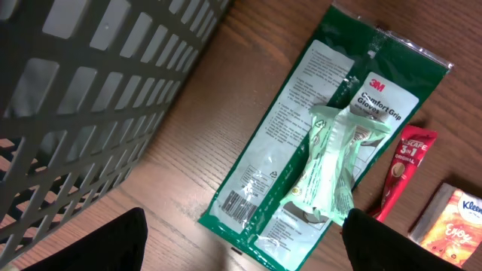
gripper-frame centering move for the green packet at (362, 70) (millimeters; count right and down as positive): 130, -20
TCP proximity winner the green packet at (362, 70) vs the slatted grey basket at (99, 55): slatted grey basket
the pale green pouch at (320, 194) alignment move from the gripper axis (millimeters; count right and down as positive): 79, 89
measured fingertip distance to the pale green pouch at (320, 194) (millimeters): 172
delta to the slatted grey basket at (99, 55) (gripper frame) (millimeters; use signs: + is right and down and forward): -66, -56, 49
